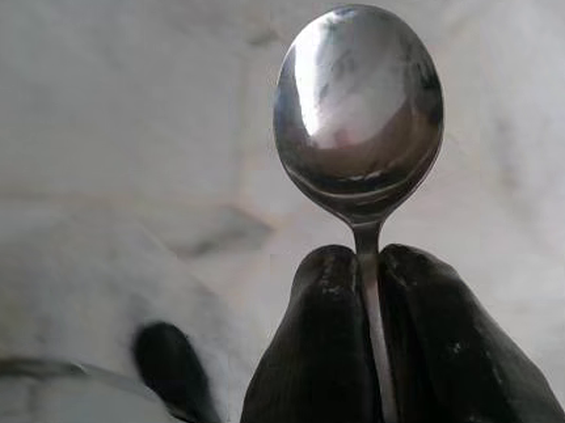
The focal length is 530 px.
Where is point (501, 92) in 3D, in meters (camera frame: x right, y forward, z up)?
(0.257, 0.609, 0.140)

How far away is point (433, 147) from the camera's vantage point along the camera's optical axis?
0.111m

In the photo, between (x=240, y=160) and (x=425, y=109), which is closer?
(x=425, y=109)

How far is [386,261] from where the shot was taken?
92mm

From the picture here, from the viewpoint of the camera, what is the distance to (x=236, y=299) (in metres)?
0.638

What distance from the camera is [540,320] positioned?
601 mm

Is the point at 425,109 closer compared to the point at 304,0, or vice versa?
the point at 425,109

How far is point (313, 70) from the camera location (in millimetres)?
109

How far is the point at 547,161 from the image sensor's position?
1.981ft

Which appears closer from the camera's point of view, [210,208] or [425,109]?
[425,109]

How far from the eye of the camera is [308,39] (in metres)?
0.109

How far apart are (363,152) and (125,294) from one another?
23.80 inches

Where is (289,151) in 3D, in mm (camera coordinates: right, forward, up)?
(2, 113, 13)

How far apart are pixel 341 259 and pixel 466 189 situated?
0.563 metres

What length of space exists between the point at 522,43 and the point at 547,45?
1.13 inches

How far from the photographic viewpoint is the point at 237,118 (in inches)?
25.30

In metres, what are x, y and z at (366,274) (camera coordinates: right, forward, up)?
(0.016, 0.100, -0.012)

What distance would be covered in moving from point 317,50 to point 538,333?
1.968 feet

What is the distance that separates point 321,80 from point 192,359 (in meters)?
0.583

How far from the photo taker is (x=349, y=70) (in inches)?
4.25

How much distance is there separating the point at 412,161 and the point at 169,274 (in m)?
0.574
